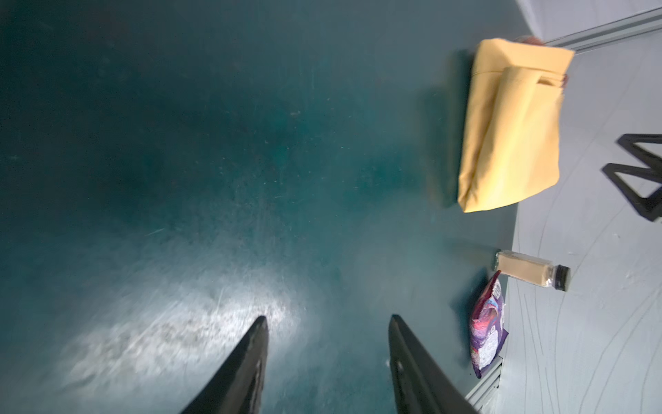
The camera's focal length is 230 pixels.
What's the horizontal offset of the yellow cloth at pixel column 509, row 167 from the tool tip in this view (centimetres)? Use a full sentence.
Lining my fingers up with the yellow cloth at pixel column 509, row 167 takes a sideways move of 26 centimetres right.

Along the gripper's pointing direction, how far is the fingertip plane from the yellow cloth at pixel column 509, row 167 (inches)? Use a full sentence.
Along the gripper's pointing direction, the yellow cloth at pixel column 509, row 167 lies ahead of the fingertips by 10 inches.

